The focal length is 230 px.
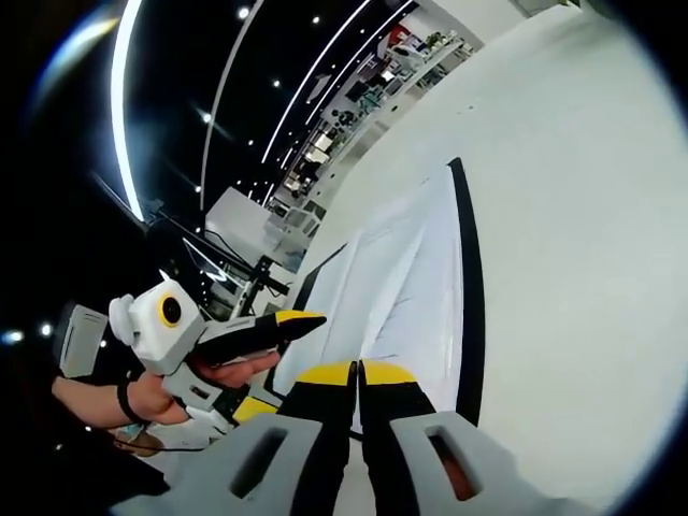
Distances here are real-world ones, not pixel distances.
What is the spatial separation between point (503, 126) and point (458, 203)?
5.18 inches

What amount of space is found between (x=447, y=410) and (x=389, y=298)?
4.94 inches

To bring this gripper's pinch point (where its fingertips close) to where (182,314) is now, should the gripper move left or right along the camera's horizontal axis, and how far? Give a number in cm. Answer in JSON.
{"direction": "left", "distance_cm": 15.6}

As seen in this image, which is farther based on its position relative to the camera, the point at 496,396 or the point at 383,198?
the point at 383,198

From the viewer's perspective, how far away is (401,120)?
2.504 ft

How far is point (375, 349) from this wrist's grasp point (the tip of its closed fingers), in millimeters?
67

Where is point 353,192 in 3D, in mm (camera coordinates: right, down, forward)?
(1, -225, 707)

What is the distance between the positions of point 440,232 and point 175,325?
0.840 ft

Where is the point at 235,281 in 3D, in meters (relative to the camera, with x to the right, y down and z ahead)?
(-0.334, 0.052, 0.589)

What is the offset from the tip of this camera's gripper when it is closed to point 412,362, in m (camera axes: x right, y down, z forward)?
(0.038, 0.008, 0.019)

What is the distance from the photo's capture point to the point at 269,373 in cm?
45.7

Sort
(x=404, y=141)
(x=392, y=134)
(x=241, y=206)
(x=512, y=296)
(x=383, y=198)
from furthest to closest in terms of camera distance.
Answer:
(x=241, y=206), (x=392, y=134), (x=404, y=141), (x=383, y=198), (x=512, y=296)

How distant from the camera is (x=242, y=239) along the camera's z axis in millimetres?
4134

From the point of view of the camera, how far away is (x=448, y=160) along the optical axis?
27.5cm

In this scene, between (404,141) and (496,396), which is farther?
(404,141)

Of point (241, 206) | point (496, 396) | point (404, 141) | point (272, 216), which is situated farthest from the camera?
point (241, 206)

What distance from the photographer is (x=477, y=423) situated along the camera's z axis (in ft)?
0.29

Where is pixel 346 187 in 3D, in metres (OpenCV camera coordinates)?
(-0.025, -0.303, 0.882)

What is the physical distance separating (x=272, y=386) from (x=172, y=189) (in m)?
4.05

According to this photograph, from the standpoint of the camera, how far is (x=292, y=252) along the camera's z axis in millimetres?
4343

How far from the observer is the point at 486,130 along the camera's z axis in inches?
8.84

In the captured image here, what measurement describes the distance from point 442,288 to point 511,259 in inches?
2.26

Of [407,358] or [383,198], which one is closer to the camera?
[407,358]

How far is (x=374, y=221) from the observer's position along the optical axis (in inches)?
14.35

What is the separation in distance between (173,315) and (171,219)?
734 millimetres

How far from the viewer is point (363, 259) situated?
320mm

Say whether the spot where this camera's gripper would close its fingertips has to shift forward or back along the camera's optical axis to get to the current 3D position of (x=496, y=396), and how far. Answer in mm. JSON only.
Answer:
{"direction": "back", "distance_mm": 36}
